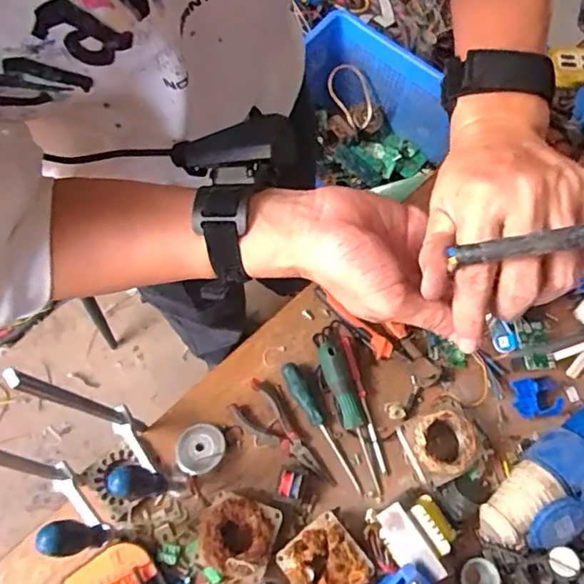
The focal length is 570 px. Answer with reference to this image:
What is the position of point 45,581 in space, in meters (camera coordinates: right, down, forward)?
(-0.287, 0.337, 0.659)

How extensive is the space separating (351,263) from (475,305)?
0.233ft

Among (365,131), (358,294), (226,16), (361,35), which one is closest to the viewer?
(358,294)

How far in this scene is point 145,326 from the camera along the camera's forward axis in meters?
1.52

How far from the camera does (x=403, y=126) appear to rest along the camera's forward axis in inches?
60.24

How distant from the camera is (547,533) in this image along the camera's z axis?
603mm

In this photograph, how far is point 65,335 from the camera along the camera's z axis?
4.882ft

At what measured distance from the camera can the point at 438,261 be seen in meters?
0.29

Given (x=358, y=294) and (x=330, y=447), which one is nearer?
(x=358, y=294)

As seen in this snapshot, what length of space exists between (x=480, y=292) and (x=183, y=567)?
0.55m

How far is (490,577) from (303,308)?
392 mm

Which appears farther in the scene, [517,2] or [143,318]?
[143,318]

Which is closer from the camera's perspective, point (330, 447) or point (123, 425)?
point (123, 425)

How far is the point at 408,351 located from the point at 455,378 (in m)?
0.07

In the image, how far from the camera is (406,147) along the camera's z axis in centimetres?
153.7

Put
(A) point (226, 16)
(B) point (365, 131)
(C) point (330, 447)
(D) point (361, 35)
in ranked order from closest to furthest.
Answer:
(A) point (226, 16) < (C) point (330, 447) < (D) point (361, 35) < (B) point (365, 131)

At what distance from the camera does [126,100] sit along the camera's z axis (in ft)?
1.31

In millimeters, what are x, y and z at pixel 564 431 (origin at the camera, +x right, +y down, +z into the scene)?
(310, 159, 645)

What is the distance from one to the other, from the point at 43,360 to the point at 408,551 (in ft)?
3.86

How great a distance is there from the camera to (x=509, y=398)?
0.73m

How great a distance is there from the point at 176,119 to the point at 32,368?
129.2 centimetres

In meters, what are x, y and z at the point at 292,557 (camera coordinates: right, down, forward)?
(0.000, 0.293, 0.625)

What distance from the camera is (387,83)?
147.8cm
